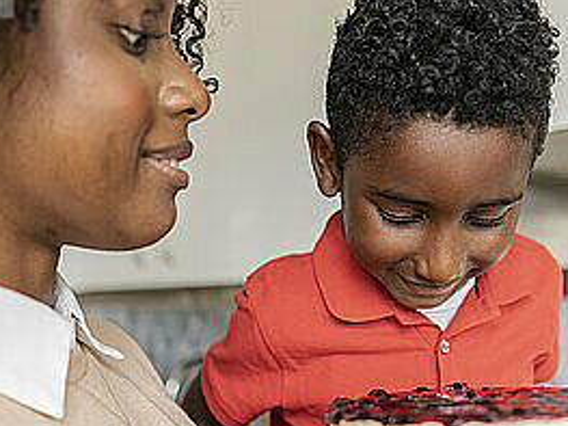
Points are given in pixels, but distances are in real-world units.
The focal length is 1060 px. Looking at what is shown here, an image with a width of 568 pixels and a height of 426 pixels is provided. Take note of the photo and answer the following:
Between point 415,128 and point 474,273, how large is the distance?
0.15m

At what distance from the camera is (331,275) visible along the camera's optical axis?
1.08 metres

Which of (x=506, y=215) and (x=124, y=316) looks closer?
(x=506, y=215)

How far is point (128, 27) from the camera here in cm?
57

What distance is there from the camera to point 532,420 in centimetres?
60

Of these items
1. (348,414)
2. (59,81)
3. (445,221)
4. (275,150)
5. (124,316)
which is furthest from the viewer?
(124,316)

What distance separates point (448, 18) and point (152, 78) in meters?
0.46

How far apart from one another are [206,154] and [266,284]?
31.8 inches

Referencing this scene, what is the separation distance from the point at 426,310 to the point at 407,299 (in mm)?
51

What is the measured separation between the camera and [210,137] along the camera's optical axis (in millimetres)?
1888

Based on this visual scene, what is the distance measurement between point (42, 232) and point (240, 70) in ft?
4.10

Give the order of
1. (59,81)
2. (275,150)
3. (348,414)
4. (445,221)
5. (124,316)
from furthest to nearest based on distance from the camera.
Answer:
1. (124,316)
2. (275,150)
3. (445,221)
4. (348,414)
5. (59,81)

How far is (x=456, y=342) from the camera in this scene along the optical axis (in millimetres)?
1035

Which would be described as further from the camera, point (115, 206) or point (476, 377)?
point (476, 377)

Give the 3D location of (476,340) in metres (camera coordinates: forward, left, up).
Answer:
(1.04, -0.19, -0.13)

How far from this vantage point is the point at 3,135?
0.55 meters

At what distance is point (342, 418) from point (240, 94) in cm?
120

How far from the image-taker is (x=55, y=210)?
0.58 meters

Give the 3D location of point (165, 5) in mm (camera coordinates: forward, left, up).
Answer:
(605, 66, 115)

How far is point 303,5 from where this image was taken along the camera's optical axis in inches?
66.4

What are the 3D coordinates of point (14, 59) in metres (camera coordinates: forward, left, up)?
(0.54, 0.13, 0.08)

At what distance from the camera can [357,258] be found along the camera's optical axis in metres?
1.05
